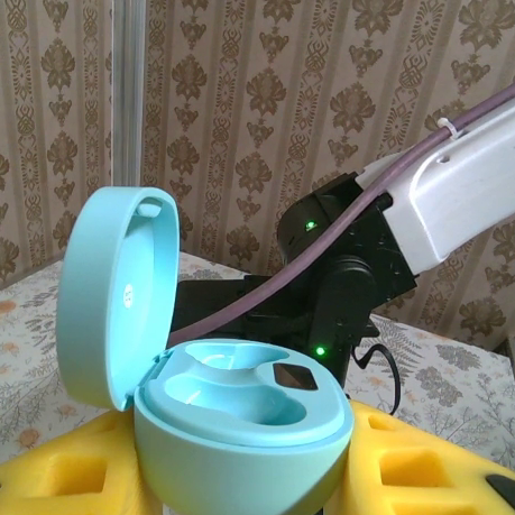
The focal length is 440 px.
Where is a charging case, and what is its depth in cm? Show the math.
Location: (245, 423)
Edge pixels: (70, 242), (314, 513)
Span in the image = √((314 - 70)² + (513 - 242)²) = 365 px
Real span ≈ 5.6 cm
Distance = focal length · real span / span in the image = 440 · 5.6 / 365 = 6.8 cm
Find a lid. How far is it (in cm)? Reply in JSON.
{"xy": [100, 309], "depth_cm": 6.3}
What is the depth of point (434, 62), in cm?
59.3
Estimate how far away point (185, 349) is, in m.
0.099
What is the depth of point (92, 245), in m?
0.065
